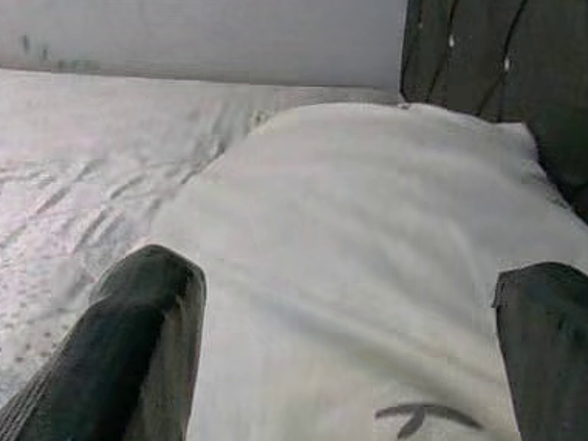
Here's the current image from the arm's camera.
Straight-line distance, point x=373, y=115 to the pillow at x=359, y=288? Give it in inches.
11.4
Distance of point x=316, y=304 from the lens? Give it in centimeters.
25.6
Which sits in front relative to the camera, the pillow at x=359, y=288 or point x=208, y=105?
pillow at x=359, y=288
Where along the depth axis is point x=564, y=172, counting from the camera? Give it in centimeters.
52.7
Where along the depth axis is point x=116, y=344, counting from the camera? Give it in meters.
0.067
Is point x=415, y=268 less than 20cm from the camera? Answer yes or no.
No.
